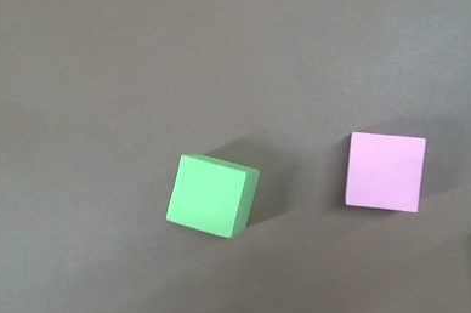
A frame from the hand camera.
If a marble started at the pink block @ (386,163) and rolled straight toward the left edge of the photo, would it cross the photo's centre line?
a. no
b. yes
b. yes

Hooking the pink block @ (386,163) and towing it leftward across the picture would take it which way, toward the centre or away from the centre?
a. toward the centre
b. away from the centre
a. toward the centre

